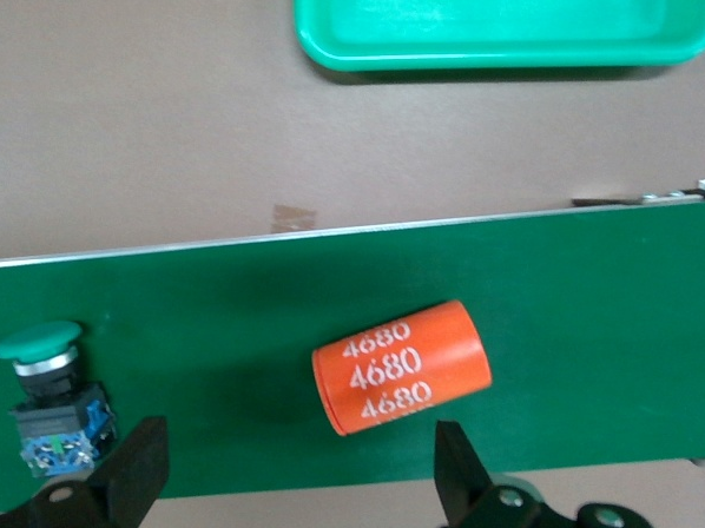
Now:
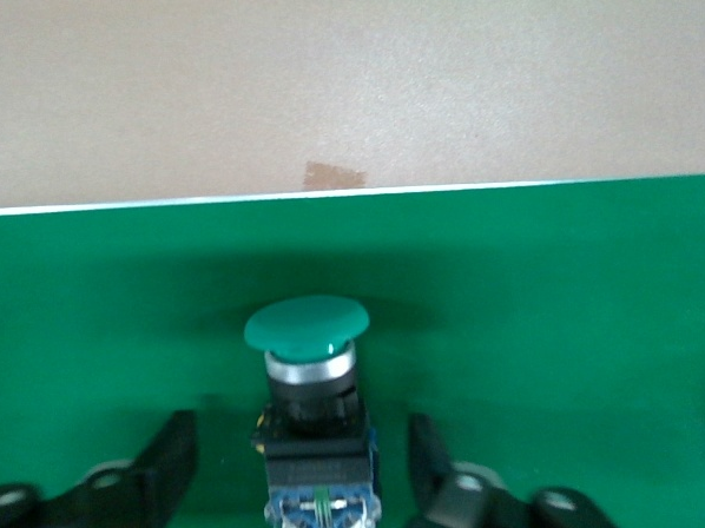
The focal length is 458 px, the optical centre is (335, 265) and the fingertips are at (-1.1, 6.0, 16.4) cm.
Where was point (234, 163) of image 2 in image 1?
[220, 207]
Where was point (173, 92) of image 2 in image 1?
[174, 159]
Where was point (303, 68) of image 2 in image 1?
[266, 140]
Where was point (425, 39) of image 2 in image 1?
[353, 118]
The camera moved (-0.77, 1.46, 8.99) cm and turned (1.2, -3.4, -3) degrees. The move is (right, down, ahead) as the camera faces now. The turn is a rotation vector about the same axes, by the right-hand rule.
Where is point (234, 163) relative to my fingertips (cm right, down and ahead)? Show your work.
Same point in image 1: (220, 207)
Lens distortion: small
Without the rotation = (220, 207) rotated by (-1.2, 3.4, 3) degrees = (252, 212)
Disparity in y = 212 - 163 = 49 px
Pixels from centre = 212 - 265 = -53 px
Depth = (focal length * move down - pixels from centre * move ahead) / disparity = (458 * 1.46 - (-53) * 8.99) / 49 = (668.68 - (-476.47)) / 49 = 1145.15 / 49 = 23.4 cm
Right of the camera = (x - centre x) * depth / focal length = (234 - 335) * 23.4 / 458 = -5.2 cm
Down from the camera = (y - centre y) * depth / focal length = (163 - 265) * 23.4 / 458 = -5.2 cm
Offset = (right, down, depth) - fingertips = (-5.2, -5.2, 23.4) - (-1.1, 6.0, 16.4) = (-4.1, -11.2, 7.0) cm
If I closed now, would that point be between the fingertips? no
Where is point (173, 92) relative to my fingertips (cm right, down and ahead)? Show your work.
Same point in image 1: (174, 159)
Lens distortion: small
Without the rotation = (174, 159) rotated by (-1.2, 3.4, 3) degrees = (210, 164)
Disparity in y = 164 - 92 = 72 px
Pixels from centre = 164 - 265 = -101 px
Depth = (focal length * move down - pixels from centre * move ahead) / disparity = (458 * 1.46 - (-101) * 8.99) / 72 = (668.68 - (-907.99)) / 72 = 1576.67 / 72 = 21.9 cm
Right of the camera = (x - centre x) * depth / focal length = (173 - 335) * 21.9 / 458 = -7.7 cm
Down from the camera = (y - centre y) * depth / focal length = (92 - 265) * 21.9 / 458 = -8.3 cm
Offset = (right, down, depth) - fingertips = (-7.7, -8.3, 21.9) - (-1.1, 6.0, 16.4) = (-6.6, -14.3, 5.5) cm
If I closed now, would that point be between the fingertips? no
